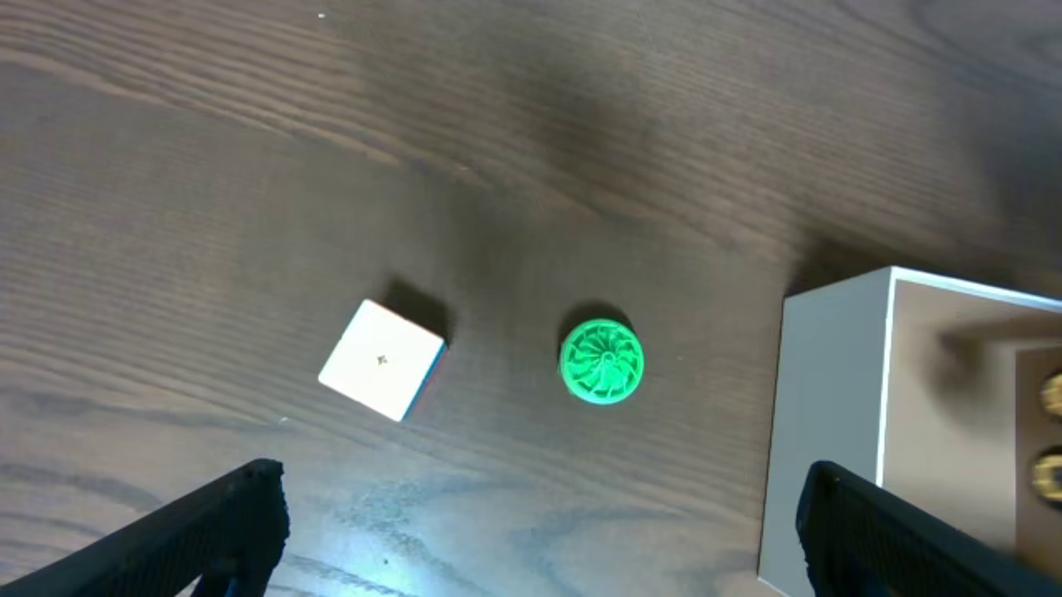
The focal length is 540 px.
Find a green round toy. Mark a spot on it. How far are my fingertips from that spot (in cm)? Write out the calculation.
Where the fingertips would meet: at (528, 489), depth: about 9.5 cm
Green round toy: at (603, 357), depth: about 32.8 cm
Ahead = object depth - fingertip depth = 32.8 - 9.5 = 23.3 cm
Right of the fingertips: about 4.3 cm
Down from the fingertips: about 0.2 cm
Straight-line distance = sqrt(ahead^2 + right^2 + down^2) = sqrt(23.3^2 + 4.3^2 + 0.2^2) = 23.7 cm
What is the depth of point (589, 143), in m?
0.381
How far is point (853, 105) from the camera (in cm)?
41.4
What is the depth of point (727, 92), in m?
0.402
